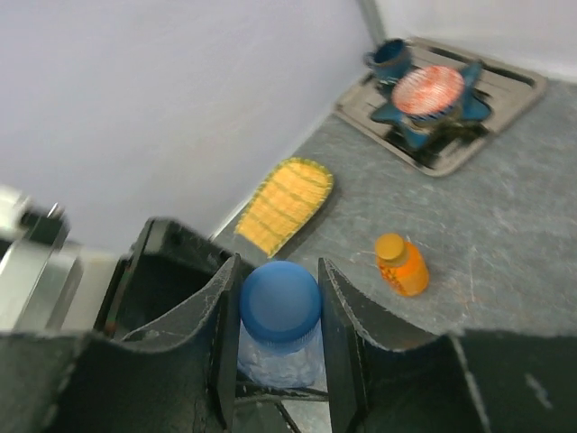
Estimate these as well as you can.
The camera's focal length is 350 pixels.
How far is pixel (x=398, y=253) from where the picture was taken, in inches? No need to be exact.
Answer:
18 in
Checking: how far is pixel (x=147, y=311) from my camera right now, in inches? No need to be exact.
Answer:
7 in
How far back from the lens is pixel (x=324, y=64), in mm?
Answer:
833 mm
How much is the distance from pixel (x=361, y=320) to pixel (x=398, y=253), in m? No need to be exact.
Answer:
0.39 m
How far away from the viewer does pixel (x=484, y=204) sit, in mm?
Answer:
545 mm
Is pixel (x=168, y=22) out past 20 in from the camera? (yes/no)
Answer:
yes
